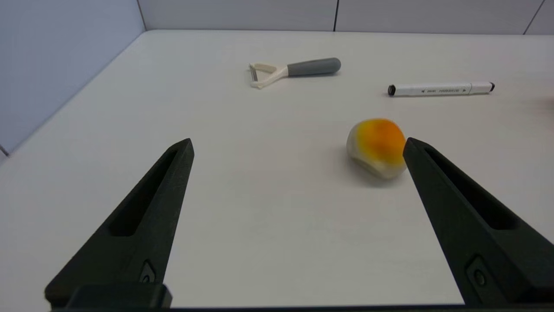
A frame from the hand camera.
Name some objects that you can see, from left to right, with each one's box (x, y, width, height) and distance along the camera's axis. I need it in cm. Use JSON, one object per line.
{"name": "gray handled peeler", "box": [249, 58, 92, 31], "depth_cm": 42.7}
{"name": "orange and white ball", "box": [347, 119, 59, 60], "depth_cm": 25.5}
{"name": "white marker pen", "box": [388, 82, 107, 15], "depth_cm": 39.3}

